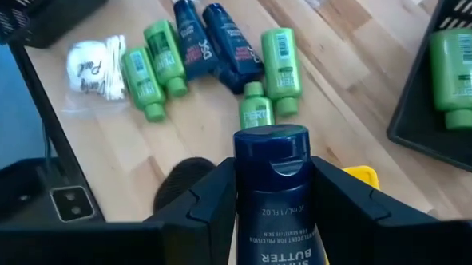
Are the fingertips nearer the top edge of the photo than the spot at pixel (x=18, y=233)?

yes

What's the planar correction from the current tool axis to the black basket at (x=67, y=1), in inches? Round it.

10 inches left, 3 inches up

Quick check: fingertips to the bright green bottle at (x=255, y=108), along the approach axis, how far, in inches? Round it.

approx. 7 inches

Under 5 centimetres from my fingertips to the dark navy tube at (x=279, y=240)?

yes

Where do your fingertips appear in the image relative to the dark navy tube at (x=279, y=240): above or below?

above

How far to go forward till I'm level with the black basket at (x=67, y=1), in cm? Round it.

approx. 28 centimetres

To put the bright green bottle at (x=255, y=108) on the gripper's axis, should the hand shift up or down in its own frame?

down

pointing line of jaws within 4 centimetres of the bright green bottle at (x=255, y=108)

yes

